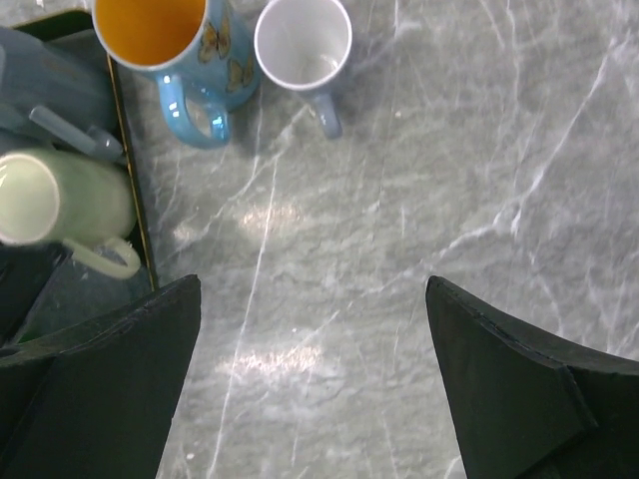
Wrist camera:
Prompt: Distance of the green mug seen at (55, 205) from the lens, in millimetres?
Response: 298

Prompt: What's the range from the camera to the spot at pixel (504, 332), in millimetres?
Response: 90

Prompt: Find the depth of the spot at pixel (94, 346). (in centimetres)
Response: 8.3

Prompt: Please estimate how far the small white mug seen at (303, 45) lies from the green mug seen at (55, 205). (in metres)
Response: 0.229

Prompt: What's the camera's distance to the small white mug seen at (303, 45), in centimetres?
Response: 31.3

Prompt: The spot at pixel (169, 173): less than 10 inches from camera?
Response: no

